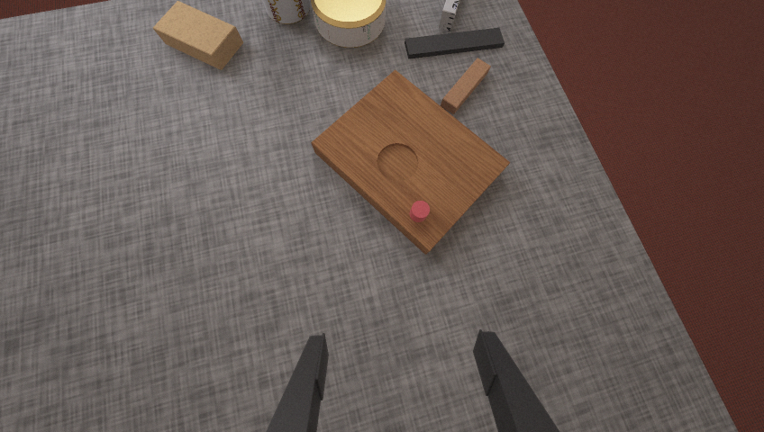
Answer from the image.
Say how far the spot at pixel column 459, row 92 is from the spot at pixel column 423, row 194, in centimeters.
13.2
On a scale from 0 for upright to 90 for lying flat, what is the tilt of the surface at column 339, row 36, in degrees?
0
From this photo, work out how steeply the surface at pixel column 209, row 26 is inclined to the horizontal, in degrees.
0
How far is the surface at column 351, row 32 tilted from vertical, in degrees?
0
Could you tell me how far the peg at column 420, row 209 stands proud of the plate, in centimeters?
1.6
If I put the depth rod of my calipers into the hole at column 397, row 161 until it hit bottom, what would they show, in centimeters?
0.4
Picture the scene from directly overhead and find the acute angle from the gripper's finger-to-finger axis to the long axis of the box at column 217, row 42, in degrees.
28
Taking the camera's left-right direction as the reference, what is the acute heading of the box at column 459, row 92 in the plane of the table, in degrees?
52
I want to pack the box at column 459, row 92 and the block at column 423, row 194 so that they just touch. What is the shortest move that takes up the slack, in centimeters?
1.5
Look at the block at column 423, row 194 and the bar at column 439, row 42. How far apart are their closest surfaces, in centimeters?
3.9
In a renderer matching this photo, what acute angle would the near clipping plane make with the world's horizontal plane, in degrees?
16
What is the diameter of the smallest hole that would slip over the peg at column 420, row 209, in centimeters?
1.6
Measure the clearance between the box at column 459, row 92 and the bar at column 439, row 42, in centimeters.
2.1
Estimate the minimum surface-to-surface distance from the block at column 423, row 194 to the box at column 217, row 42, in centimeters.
15.2
